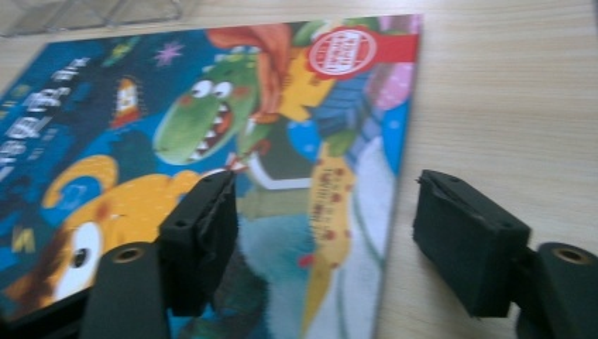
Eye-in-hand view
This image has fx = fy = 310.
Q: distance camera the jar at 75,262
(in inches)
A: I don't see a jar.
Q: how far is point 327,61 from point 550,146 in real life
(in inches)
A: 4.2 inches
Q: Locate a big white eye with one point.
A: 85,233
Q: I need to know: is point 127,81 nearer the camera than point 511,26 is? Reply YES or NO.
A: NO
